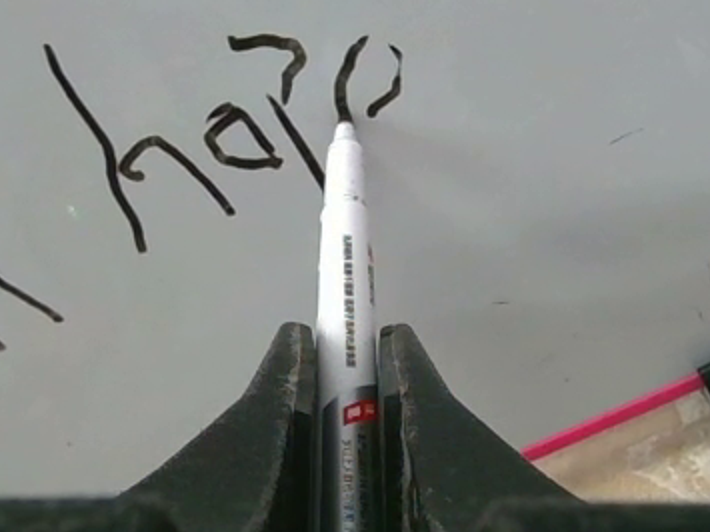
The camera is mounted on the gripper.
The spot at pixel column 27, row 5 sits 17.6 centimetres from the camera.
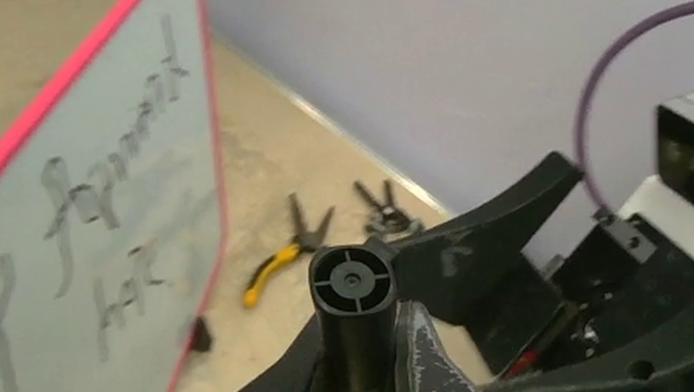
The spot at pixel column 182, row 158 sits 44.1 centimetres from the camera.
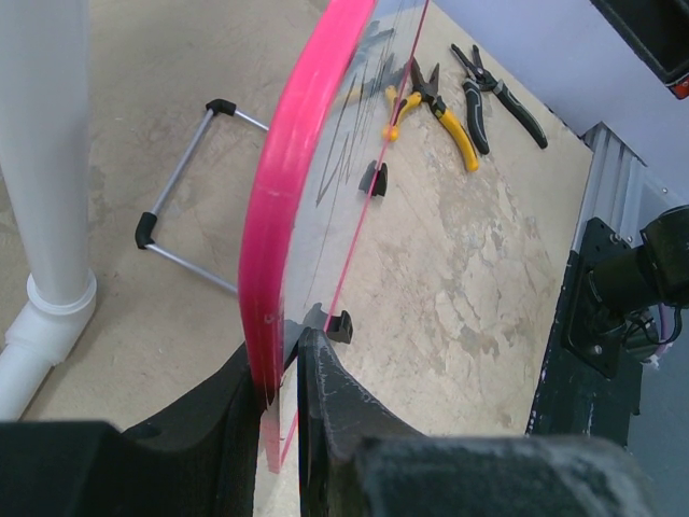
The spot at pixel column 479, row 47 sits 65.2 centimetres from the camera.
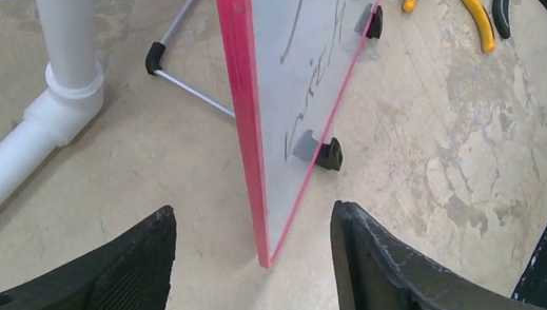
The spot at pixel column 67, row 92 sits 27.8 centimetres from the camera.
